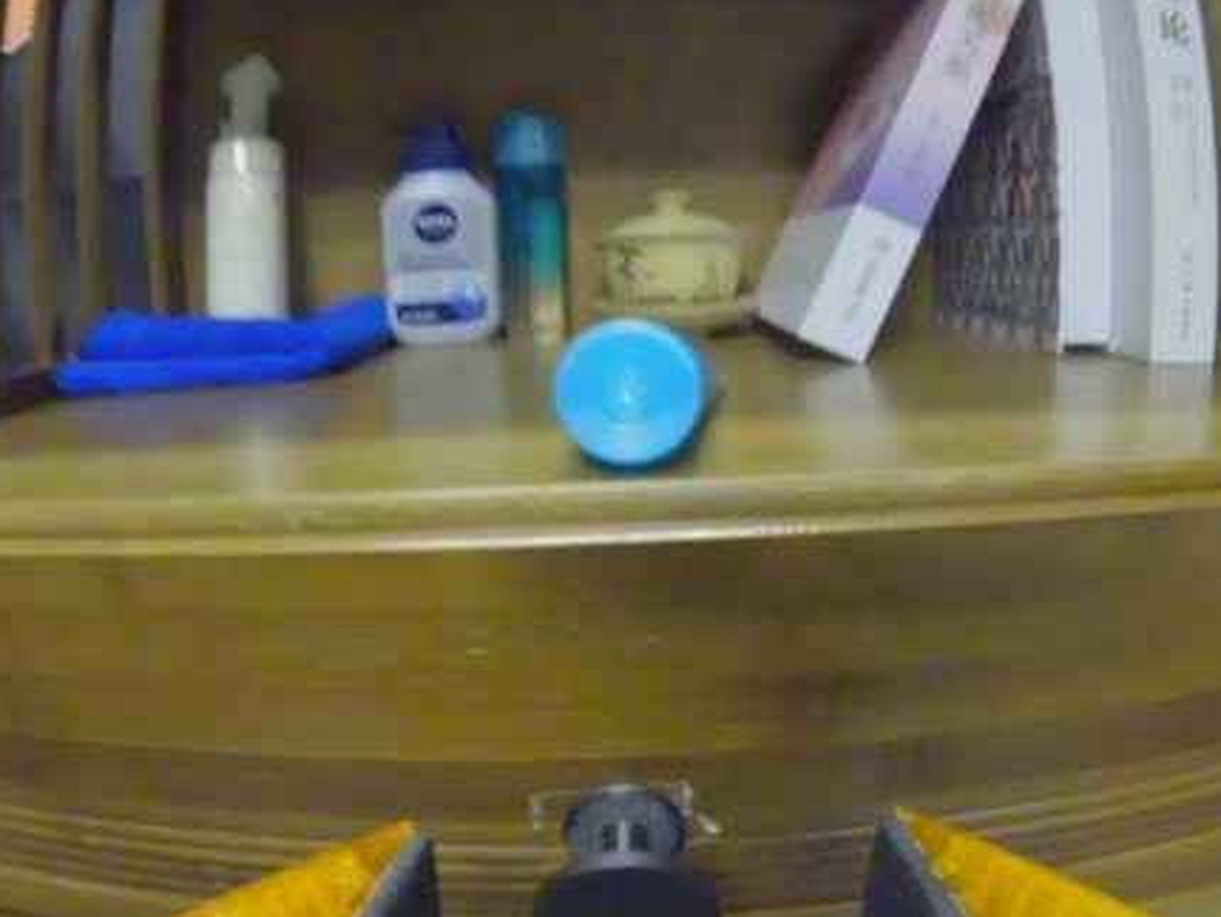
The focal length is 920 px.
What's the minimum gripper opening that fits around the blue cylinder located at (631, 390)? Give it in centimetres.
3.3 cm
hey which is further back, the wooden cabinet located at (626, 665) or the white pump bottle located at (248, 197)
The white pump bottle
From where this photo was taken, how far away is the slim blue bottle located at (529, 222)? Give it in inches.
18.6 in
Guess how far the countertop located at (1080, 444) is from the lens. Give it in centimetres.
20.6 cm
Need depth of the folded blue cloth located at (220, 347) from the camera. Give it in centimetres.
36.1 cm
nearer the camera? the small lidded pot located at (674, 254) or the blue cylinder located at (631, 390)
The blue cylinder
